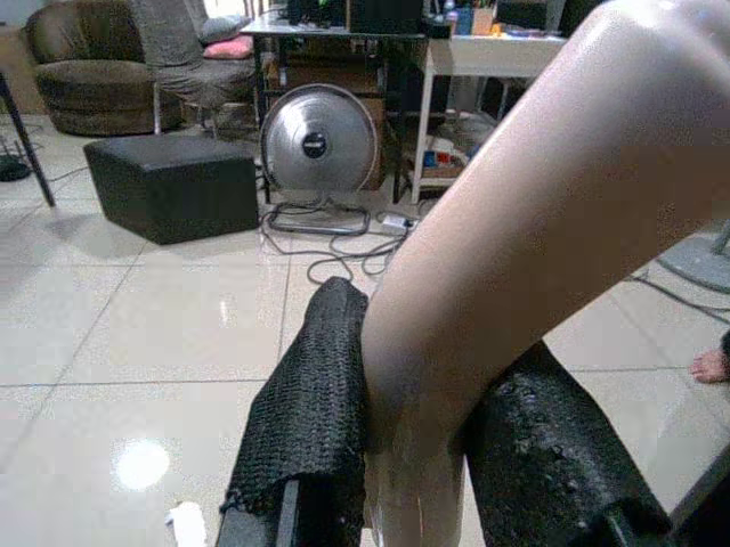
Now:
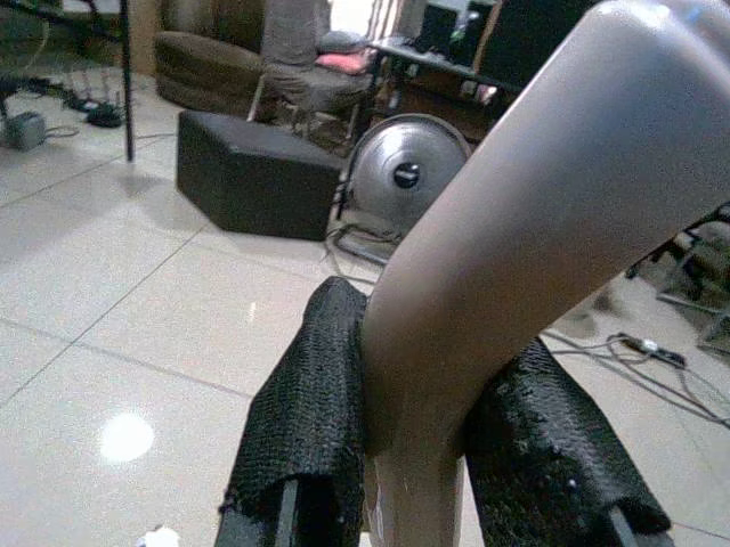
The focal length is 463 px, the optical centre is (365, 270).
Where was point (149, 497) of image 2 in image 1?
[167, 485]
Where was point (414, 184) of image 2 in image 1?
[324, 151]
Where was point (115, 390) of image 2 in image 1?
[109, 412]
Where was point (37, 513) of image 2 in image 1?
[76, 525]
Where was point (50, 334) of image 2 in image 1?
[33, 384]
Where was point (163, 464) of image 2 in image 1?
[171, 456]
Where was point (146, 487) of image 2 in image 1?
[162, 478]
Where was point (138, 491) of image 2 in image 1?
[156, 483]
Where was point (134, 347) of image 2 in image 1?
[113, 371]
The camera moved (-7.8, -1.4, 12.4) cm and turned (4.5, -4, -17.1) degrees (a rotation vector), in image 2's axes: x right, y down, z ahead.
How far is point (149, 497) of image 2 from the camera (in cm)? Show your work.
Same point in image 1: (167, 485)
Lens distortion: small
Without the rotation = (167, 485) rotated by (-4.5, 4, 17.1) degrees = (138, 458)
Shift in y = 458 - 497 = -39 px
Pixels from centre = 458 - 270 = 188 px
Depth = (focal length * move down - pixels from centre * move ahead) / shift = (463 * (-1.4) - 188 * 12.4) / (-39) = (-648.2 - 2331.2) / (-39) = -2979.4 / (-39) = 76.4 cm
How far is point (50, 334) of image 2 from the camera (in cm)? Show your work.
Same point in image 1: (33, 384)
Lens distortion: small
Without the rotation = (33, 384) rotated by (-4.5, 4, 17.1) degrees = (52, 321)
Shift in y = 321 - 334 = -13 px
Pixels from centre = 321 - 270 = 51 px
Depth = (focal length * move down - pixels from centre * move ahead) / shift = (463 * (-1.4) - 51 * 12.4) / (-13) = (-648.2 - 632.4) / (-13) = -1280.6 / (-13) = 98.5 cm
